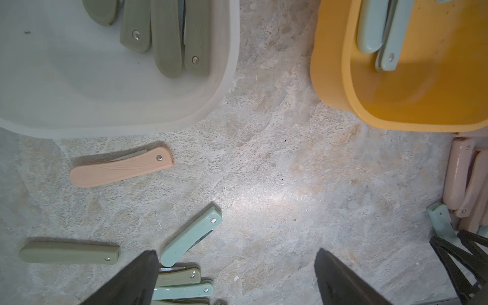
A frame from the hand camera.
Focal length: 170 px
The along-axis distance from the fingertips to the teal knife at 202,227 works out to 85 mm.
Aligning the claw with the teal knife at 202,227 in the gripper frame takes 42 mm left and 71 mm down.
